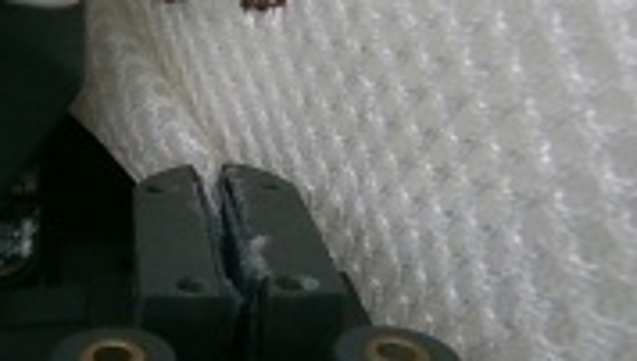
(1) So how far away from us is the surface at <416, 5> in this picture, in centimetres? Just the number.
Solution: 11.0
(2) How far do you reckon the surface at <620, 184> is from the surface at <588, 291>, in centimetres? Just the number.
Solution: 1.7
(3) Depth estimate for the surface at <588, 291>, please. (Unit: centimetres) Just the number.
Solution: 8.7
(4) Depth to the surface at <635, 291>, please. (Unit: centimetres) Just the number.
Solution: 9.0
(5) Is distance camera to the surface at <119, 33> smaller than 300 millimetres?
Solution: yes
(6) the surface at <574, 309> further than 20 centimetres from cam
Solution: no
